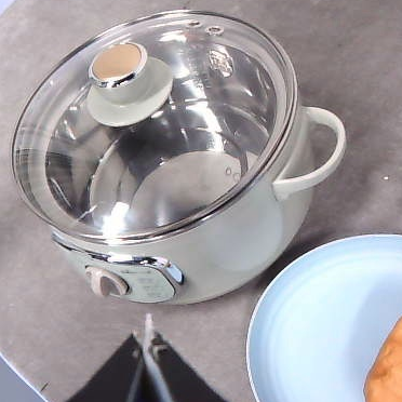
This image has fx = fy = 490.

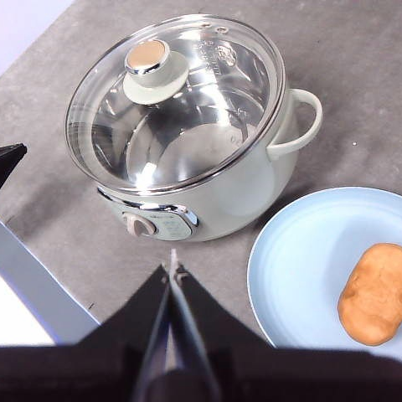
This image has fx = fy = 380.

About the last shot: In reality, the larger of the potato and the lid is the lid.
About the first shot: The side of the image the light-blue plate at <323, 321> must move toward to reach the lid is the left.
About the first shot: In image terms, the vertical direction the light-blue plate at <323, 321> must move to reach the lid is up.
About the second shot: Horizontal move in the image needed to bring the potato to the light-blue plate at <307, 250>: left.
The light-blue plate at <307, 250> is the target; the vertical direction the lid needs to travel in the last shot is down.
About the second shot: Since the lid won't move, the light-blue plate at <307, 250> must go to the left in the image to meet it.
